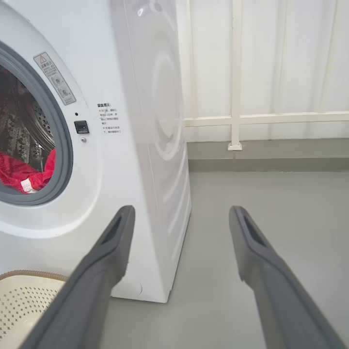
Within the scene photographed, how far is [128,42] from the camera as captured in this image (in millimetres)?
355

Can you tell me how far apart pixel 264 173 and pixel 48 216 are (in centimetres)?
96.6

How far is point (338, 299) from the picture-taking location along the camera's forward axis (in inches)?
21.23

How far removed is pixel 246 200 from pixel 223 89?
23.92 inches

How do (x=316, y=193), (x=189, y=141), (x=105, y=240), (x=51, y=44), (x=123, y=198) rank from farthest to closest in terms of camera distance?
(x=189, y=141) > (x=316, y=193) > (x=123, y=198) > (x=51, y=44) > (x=105, y=240)

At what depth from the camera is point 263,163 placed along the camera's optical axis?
116.4 cm

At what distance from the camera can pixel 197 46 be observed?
47.17 inches

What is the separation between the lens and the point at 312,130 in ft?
4.143

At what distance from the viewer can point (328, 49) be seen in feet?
3.545

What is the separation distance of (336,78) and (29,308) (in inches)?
57.77

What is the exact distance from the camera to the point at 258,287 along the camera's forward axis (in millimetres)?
75

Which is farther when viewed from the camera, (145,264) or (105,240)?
(145,264)

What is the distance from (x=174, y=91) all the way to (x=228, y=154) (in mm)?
657

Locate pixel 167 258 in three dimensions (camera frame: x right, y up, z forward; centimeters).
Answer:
(-1.6, -20.6, 57.1)

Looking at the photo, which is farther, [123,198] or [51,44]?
[123,198]

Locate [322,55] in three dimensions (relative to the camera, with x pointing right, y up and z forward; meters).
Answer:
(0.666, 0.534, 1.094)

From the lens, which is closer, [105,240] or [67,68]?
[105,240]

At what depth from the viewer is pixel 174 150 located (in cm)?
64.0

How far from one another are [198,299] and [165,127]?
1.433 ft

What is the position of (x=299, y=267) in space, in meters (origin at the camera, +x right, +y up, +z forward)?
(0.348, -0.259, 0.639)

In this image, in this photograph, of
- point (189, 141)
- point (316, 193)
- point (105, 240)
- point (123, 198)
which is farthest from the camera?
point (189, 141)

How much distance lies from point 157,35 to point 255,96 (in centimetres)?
86.0

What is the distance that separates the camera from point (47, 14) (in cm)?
31.9
